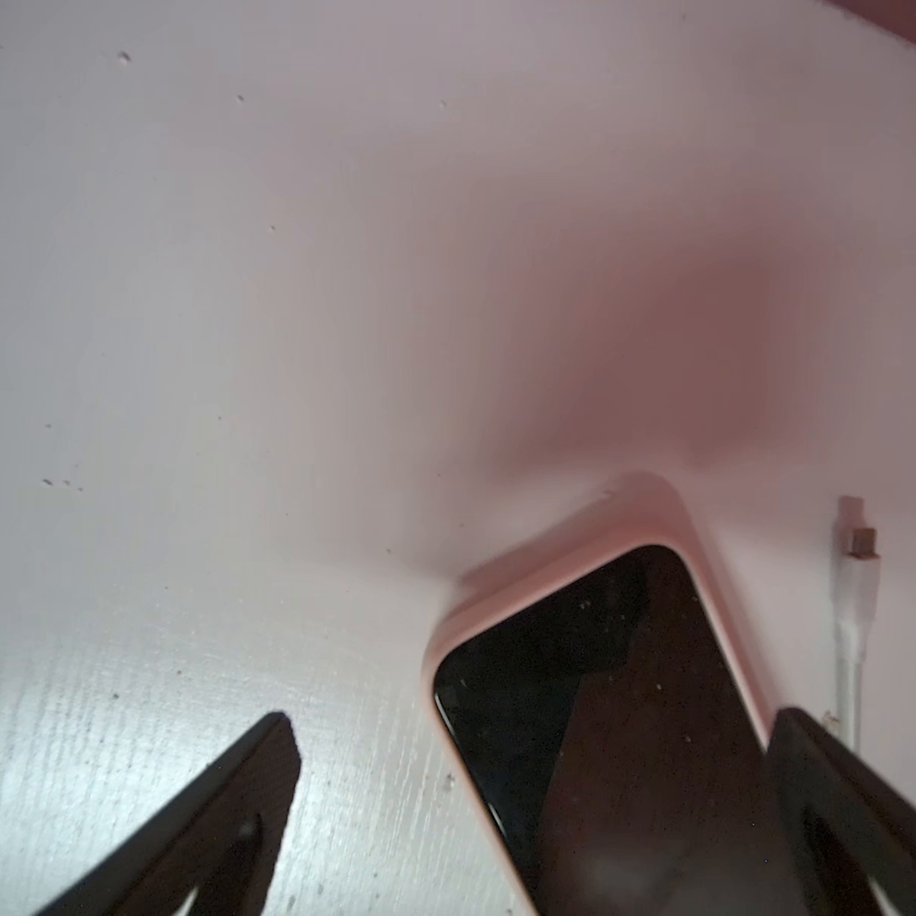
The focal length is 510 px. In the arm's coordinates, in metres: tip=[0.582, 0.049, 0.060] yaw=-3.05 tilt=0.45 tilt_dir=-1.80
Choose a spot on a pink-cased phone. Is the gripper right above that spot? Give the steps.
Pink-cased phone: at (603, 699)
Where the gripper would land: (508, 658)
Gap right in the image ≈ 0.026 m
Gap up in the image ≈ -0.012 m
Image right, in the arm's axes = (cos(yaw), sin(yaw)) = (cos(-3.05), sin(-3.05)) = (-0.996, -0.091)
Image up, in the arm's axes = (-sin(yaw), cos(yaw)) = (0.091, -0.996)
Move = gap right * image right + gap up * image up = 0.026 * (-0.996, -0.091) + (-0.012) * (0.091, -0.996) = (-0.027, 0.010) m
Goal = tip + move = (0.582, 0.049) + (-0.027, 0.010) = (0.555, 0.059) m
Distance to move = sqrt((-0.027)^2 + 0.010^2) = 0.029 m
Lined up (within 0.02 m)? 0.029 >= 0.02, so no
